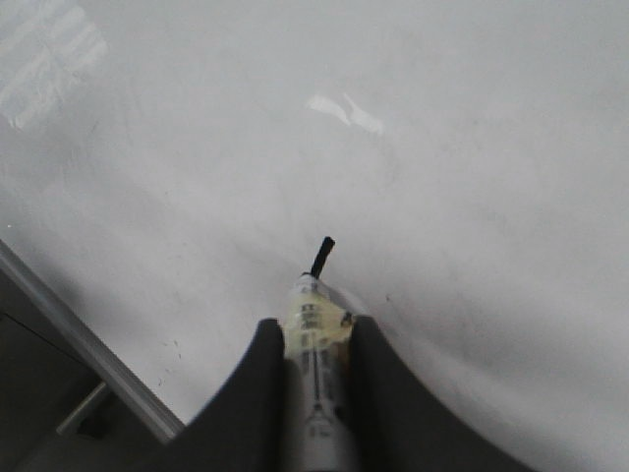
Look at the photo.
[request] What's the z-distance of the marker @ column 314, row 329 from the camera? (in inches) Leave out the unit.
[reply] 4.2
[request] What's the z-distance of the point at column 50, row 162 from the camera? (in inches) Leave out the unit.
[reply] 12.7
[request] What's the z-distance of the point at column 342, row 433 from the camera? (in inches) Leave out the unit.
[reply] 3.4
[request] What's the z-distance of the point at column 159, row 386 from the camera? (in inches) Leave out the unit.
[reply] 11.1
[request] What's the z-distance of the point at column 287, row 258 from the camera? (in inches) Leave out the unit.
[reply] 8.4
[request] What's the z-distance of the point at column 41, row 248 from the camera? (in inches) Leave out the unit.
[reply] 13.7
